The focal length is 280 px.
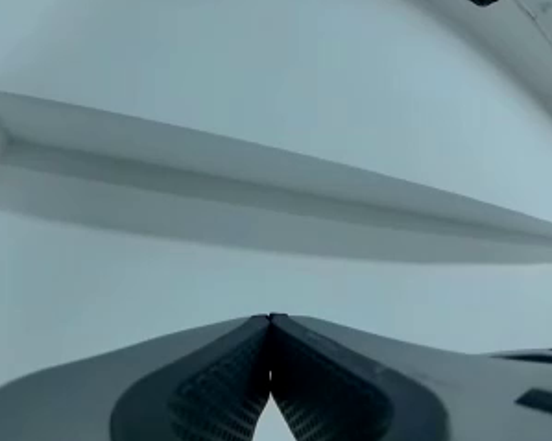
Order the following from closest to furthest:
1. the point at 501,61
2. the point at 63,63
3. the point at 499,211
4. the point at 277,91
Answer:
the point at 63,63 → the point at 277,91 → the point at 499,211 → the point at 501,61

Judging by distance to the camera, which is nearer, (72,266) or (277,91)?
(72,266)

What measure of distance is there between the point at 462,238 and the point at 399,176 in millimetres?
493

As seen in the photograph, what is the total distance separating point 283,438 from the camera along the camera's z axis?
46.6cm

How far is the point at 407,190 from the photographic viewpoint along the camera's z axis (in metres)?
0.649

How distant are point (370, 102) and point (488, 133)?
0.690m

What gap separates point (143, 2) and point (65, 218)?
0.487 metres

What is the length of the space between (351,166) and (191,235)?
34.3cm

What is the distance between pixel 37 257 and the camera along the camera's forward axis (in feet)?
1.294

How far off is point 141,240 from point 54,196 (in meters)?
0.188

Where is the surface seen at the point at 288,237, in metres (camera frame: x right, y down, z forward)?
(0.028, 0.036, 0.608)

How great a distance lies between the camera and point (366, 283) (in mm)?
653

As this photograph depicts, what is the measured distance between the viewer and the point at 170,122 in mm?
406

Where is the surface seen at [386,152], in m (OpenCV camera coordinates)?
(0.254, -0.151, 0.600)

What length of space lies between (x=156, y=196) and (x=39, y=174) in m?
0.237

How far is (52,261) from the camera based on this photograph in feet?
1.327

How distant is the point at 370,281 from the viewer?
658 millimetres

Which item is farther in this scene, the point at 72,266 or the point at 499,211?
the point at 499,211

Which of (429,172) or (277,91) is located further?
(429,172)

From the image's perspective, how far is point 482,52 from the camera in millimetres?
1533

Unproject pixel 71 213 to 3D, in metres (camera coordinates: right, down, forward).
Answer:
(-0.374, -0.005, 0.440)

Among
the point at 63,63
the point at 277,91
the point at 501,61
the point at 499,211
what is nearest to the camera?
the point at 63,63

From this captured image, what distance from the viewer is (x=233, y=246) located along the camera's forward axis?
1.806 feet
